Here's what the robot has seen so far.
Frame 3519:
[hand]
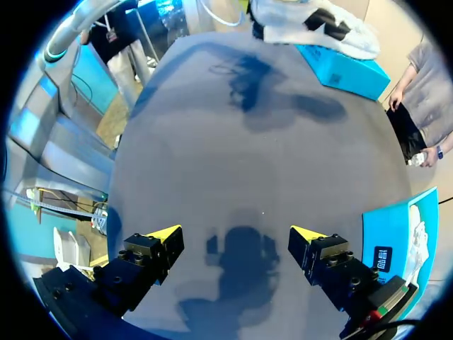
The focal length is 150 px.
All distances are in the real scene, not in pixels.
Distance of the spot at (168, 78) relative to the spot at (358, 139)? 65.3 cm
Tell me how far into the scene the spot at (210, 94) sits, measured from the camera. 36.8 cm
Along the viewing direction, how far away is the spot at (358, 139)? 30.4 cm
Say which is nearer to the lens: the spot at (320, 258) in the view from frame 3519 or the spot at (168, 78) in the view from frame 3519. the spot at (320, 258) in the view from frame 3519
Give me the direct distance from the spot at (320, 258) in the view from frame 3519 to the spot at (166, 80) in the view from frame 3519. 60.1 cm
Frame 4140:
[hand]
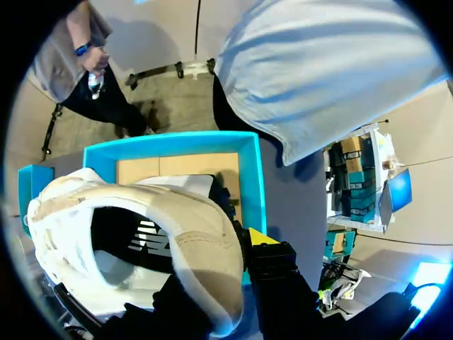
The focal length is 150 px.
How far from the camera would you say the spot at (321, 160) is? 47.6 cm
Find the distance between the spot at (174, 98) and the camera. 116.2 cm
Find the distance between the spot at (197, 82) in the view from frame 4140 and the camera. 121.8 cm
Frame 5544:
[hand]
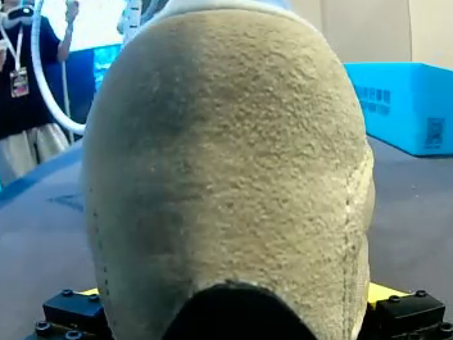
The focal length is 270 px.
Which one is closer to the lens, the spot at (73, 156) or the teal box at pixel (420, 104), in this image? the teal box at pixel (420, 104)
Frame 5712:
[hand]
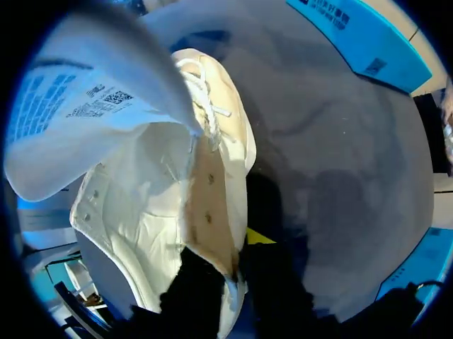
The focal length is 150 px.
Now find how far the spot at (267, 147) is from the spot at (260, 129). 2.2 cm
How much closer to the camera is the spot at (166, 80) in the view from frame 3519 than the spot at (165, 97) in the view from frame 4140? 72.9 cm
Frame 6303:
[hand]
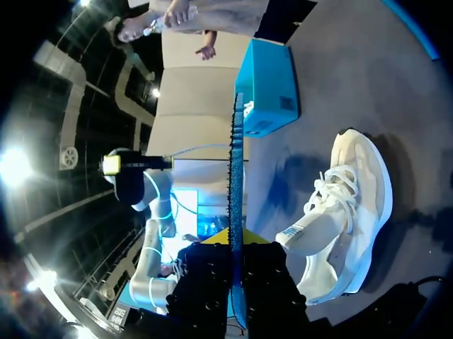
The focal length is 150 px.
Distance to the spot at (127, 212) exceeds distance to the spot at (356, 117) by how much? 403.3 cm
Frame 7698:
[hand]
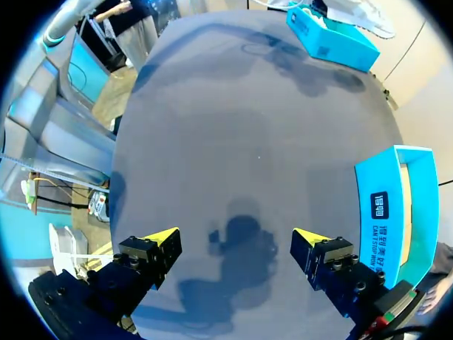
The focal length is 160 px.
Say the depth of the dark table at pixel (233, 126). 34.2 cm
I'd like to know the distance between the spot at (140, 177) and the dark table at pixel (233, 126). 25.7 cm
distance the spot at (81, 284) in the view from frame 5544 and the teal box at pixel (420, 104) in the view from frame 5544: 44.3 cm
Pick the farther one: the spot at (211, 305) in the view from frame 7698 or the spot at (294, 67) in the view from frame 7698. the spot at (294, 67) in the view from frame 7698
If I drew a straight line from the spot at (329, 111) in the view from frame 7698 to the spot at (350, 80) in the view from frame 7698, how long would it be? 23.0 cm
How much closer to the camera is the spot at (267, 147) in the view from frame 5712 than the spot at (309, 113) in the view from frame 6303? 18.2 cm
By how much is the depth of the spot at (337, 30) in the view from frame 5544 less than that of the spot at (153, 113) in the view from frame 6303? 305.7 cm
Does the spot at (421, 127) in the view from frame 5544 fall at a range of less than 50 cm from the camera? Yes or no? yes
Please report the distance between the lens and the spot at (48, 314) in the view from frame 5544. 6.5 cm
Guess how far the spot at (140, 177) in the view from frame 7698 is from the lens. 34.0 cm
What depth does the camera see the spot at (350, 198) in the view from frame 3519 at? 26.0 cm
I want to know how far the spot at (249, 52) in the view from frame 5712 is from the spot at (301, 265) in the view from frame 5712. 30.2 cm
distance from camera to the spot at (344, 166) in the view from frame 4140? 103.6 cm
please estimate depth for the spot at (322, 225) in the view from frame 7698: 26.7 cm
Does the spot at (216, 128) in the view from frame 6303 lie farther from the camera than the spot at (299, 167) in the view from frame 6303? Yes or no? yes
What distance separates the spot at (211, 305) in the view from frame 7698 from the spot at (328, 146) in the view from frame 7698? 46.1 cm
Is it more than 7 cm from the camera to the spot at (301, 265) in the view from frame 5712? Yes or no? yes
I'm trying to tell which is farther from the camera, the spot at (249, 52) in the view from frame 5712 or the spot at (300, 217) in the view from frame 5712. the spot at (249, 52) in the view from frame 5712
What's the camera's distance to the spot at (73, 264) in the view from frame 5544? 16.2 cm
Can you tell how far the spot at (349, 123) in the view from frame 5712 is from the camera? 15.1 cm
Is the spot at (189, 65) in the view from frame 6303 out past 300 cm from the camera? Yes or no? no
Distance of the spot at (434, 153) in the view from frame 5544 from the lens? 33.0 cm
